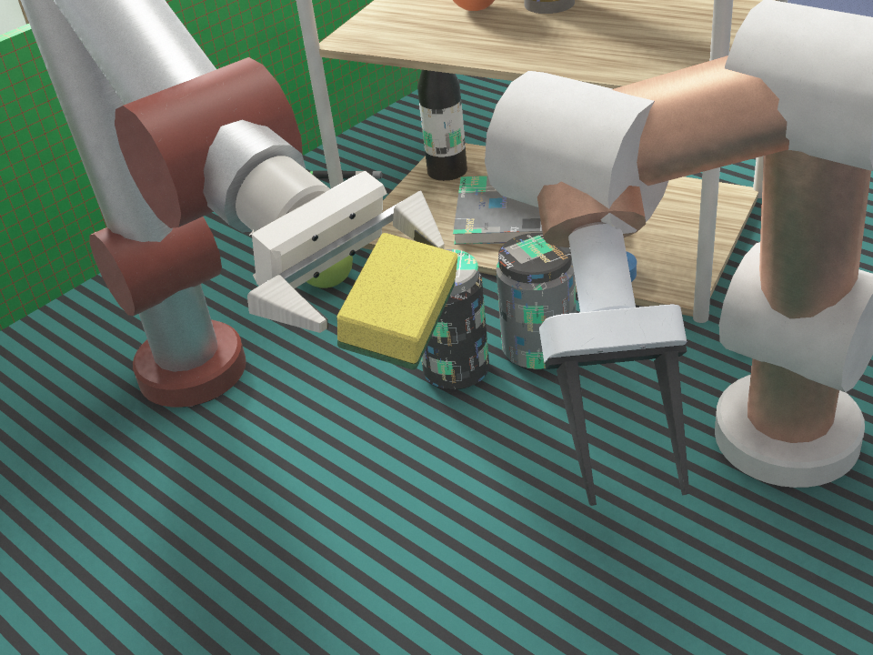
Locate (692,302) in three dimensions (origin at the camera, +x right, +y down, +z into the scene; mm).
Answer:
(307, -30, 1269)

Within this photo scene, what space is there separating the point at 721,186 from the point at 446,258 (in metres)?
0.85

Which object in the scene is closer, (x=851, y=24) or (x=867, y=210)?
(x=851, y=24)

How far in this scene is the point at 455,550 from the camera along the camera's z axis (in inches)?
40.15

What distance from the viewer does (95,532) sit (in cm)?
108.4

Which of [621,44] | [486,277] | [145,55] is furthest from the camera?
[486,277]

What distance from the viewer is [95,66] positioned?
1019 mm

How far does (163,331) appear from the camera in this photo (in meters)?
1.19

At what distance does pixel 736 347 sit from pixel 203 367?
0.60 m

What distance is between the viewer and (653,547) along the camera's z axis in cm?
100.0

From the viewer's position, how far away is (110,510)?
43.57 inches

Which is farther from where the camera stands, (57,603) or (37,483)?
(37,483)

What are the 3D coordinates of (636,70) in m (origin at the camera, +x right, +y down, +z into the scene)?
(0.217, -0.279, 1.150)

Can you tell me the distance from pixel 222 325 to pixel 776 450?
65.5 centimetres

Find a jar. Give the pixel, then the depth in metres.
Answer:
[459, 332], 1.145 metres

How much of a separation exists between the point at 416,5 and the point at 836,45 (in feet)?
2.30

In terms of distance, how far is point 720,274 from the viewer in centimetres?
131.9

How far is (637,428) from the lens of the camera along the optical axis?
1.13 metres
